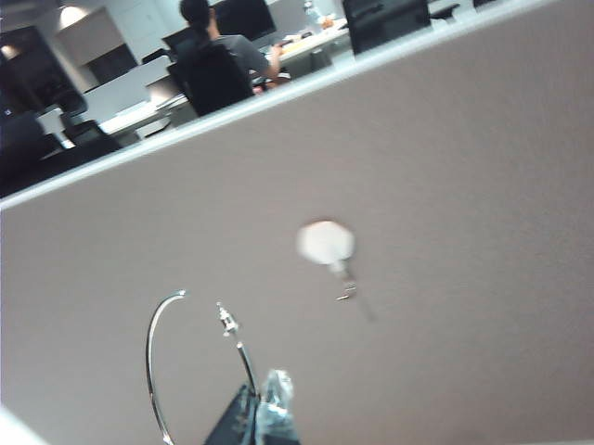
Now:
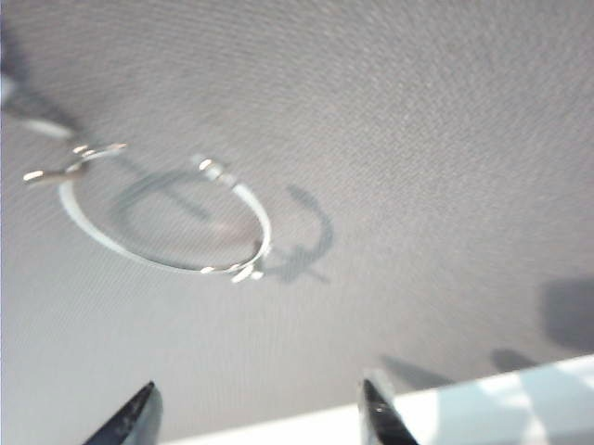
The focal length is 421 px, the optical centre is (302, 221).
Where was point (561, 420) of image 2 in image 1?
out of view
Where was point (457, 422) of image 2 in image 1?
out of view
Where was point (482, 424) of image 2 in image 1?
out of view
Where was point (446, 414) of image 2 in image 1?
out of view
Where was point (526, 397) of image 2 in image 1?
out of view
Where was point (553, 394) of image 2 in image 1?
out of view
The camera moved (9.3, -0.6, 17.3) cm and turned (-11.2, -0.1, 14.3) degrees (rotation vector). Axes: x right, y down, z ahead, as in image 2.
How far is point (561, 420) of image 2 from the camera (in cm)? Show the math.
Same point in image 1: out of view, so can't triangulate
Depth ≈ 20.2 cm
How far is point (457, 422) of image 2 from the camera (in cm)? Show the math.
Same point in image 1: out of view, so can't triangulate
Depth ≈ 22.9 cm
